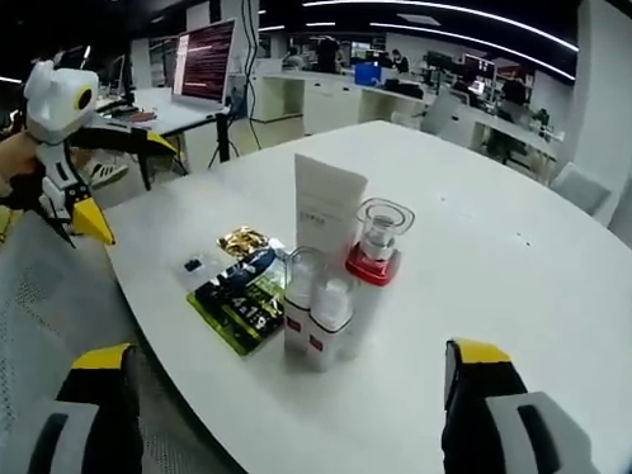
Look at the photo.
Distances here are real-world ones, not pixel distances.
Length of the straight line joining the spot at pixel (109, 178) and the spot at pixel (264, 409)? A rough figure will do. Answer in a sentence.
The segment joining the spot at pixel (109, 178) and the spot at pixel (264, 409) has a length of 1.63 m.

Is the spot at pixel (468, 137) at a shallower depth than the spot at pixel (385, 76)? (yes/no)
Yes

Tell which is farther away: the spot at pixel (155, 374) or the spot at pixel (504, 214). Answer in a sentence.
Depth comparison of the spot at pixel (155, 374) and the spot at pixel (504, 214): the farther is the spot at pixel (504, 214).

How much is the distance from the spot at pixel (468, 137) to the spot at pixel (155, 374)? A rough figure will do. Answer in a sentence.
Between the spot at pixel (468, 137) and the spot at pixel (155, 374), the distance is 2.41 m.

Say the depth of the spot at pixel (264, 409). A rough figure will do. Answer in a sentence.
The camera is separated from the spot at pixel (264, 409) by 0.21 m.

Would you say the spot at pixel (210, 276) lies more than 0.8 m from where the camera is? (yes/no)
No

